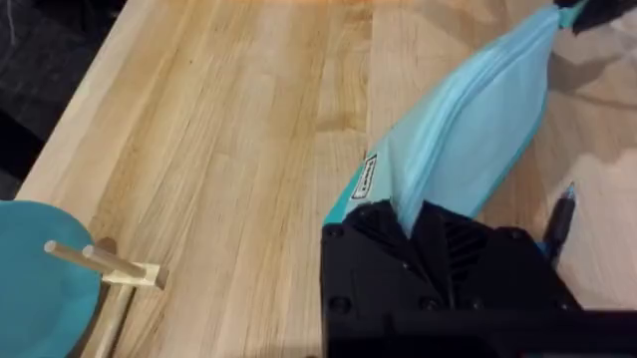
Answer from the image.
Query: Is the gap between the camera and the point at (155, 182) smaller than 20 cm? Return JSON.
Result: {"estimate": false}
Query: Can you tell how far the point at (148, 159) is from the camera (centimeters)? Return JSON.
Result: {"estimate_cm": 33.4}
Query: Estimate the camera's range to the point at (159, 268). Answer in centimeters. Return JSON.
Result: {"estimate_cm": 26.3}
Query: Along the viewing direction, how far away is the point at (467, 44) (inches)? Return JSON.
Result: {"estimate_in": 14.2}
